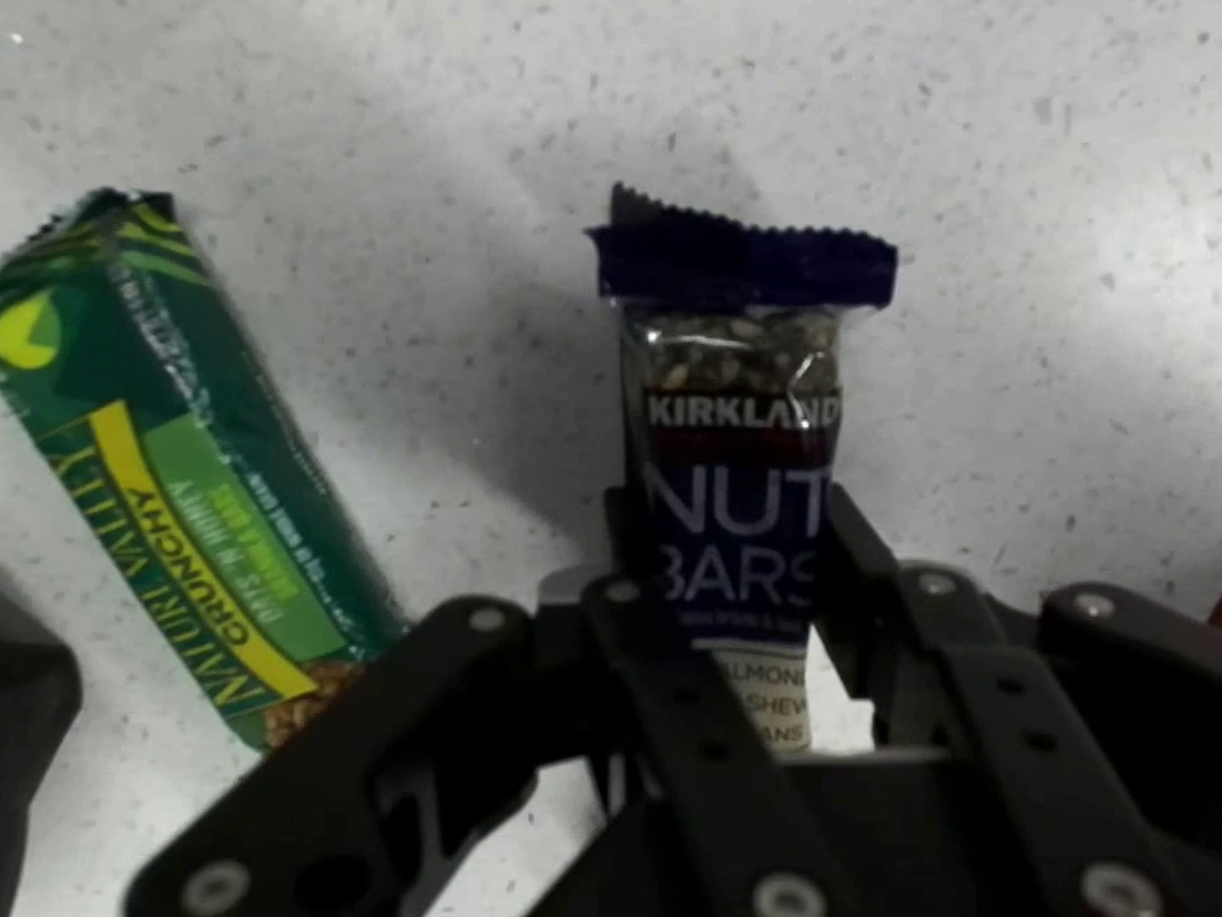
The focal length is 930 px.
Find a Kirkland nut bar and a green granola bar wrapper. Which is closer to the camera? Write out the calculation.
Kirkland nut bar: at (727, 291), depth ≈ 13.3 cm
Green granola bar wrapper: at (98, 326), depth ≈ 15.6 cm
Compare the depths: 13.3 < 15.6
Answer: Kirkland nut bar
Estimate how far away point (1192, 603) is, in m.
0.181
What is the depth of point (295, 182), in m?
0.167
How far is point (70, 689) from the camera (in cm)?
21.0
